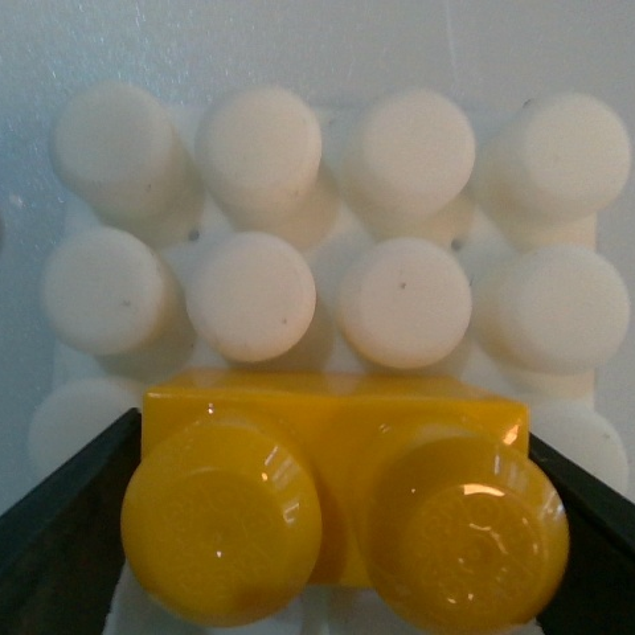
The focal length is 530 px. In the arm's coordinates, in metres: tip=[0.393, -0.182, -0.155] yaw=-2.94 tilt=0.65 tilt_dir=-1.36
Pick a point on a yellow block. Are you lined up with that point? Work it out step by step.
Yellow block: at (340, 508)
Spot straight below the gripper: (312, 436)
Error right in the picture ≈ 0.002 m
Error up in the picture ≈ -0.009 m
Picture right, in the arm's axes = (cos(yaw), sin(yaw)) = (cos(-2.94), sin(-2.94)) = (-0.980, -0.200)
Picture up, in the arm's axes = (-sin(yaw), cos(yaw)) = (0.200, -0.980)
Move = error right × picture right + error up × picture up = 0.002 × (-0.980, -0.200) + (-0.009) × (0.200, -0.980) = (-0.004, 0.008) m
New position = tip + move = (0.393, -0.182) + (-0.004, 0.008) = (0.389, -0.174) m
Distance to move = √((-0.004)² + 0.008²) = 0.009 m
Lined up (within 0.02 m)? 0.009 < 0.02, so yes
